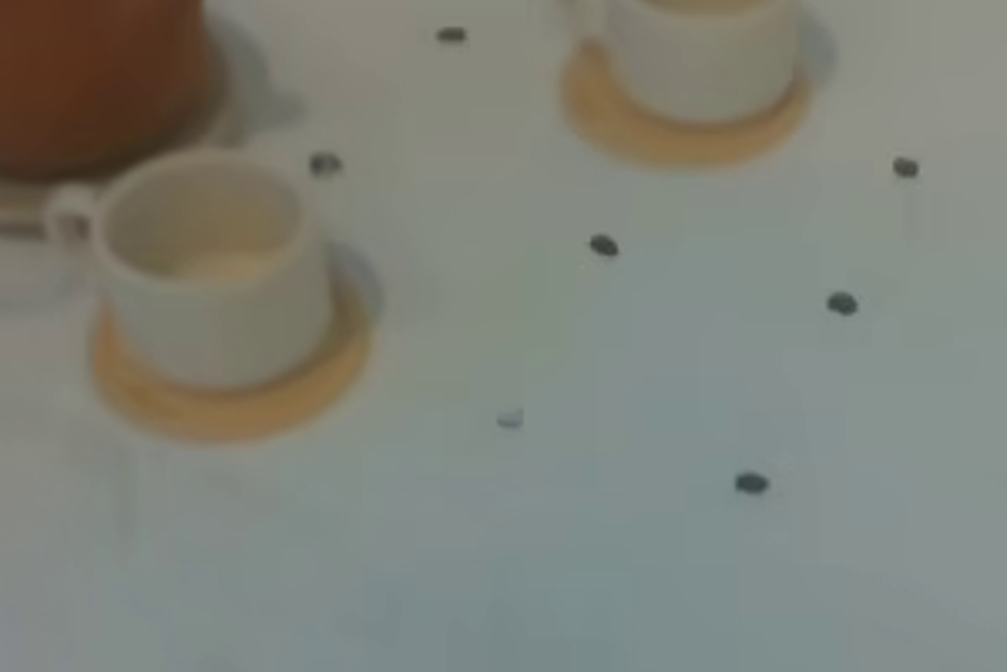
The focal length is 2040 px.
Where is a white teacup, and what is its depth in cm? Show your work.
Location: (209, 250)
Edge pixels: (160, 157), (232, 388)
Size in the image = √((232 - 160)² + (388 - 157)²) = 242 px
Real size ≈ 6.3 cm
Distance = focal length × real size / size in the image = 2040 × 6.3 / 242 = 53.1 cm
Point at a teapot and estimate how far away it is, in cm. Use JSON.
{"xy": [31, 28], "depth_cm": 52.5}
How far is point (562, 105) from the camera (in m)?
0.603
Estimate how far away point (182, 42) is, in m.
0.548
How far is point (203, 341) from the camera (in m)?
0.501
